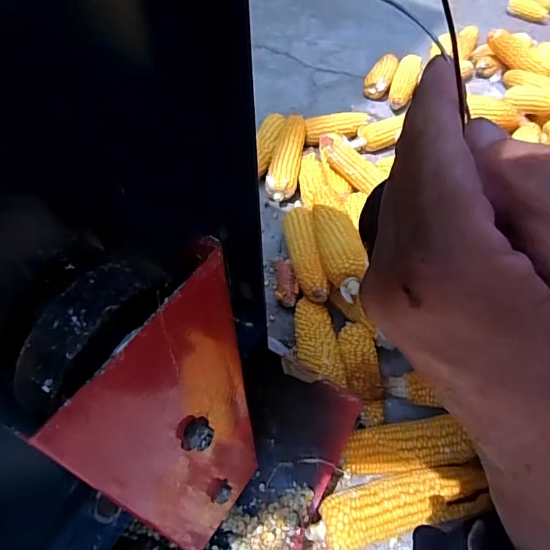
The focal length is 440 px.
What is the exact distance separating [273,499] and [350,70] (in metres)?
1.067

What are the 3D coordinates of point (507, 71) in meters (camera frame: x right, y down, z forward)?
(0.620, -0.539, 1.097)

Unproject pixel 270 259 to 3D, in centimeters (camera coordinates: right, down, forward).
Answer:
(-0.1, -3.1, 76.8)

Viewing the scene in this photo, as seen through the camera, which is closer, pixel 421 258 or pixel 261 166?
pixel 421 258

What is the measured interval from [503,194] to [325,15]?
153.8 cm

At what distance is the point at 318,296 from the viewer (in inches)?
25.50

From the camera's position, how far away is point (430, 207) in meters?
0.092

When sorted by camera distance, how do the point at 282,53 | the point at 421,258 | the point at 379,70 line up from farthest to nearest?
the point at 282,53
the point at 379,70
the point at 421,258

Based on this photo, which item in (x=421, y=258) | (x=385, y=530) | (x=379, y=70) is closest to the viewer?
(x=421, y=258)

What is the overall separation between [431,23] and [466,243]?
5.188ft

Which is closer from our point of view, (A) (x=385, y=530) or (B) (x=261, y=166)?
(A) (x=385, y=530)

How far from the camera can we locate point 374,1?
4.780 feet

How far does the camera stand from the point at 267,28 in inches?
50.03

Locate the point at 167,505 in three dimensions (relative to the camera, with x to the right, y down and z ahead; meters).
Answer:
(-0.113, 0.250, 0.513)

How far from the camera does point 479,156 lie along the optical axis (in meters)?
0.109

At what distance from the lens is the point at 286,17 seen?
1351 mm

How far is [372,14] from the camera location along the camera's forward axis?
4.607 feet

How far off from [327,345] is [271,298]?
0.146 metres

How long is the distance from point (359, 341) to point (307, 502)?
210mm

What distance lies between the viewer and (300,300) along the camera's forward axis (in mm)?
676

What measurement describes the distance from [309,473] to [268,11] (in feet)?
4.439

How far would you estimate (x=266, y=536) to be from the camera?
1.648 feet

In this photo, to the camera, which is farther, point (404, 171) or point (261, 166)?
point (261, 166)
